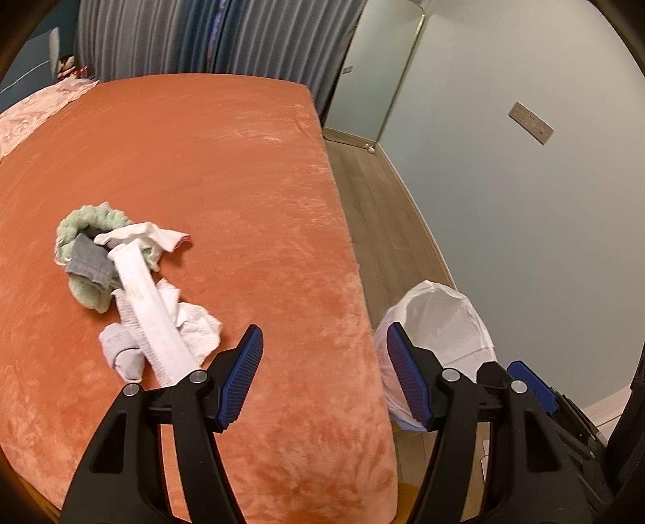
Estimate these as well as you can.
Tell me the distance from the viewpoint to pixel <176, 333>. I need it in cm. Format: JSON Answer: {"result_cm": 26.2}
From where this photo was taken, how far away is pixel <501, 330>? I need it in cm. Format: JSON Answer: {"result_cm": 85.0}
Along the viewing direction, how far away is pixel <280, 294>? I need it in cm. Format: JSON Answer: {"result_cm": 36.1}
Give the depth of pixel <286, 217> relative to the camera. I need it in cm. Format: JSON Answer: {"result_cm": 46.1}
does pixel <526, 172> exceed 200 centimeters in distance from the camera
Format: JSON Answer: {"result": false}
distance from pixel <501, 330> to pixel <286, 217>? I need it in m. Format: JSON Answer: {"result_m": 1.008}
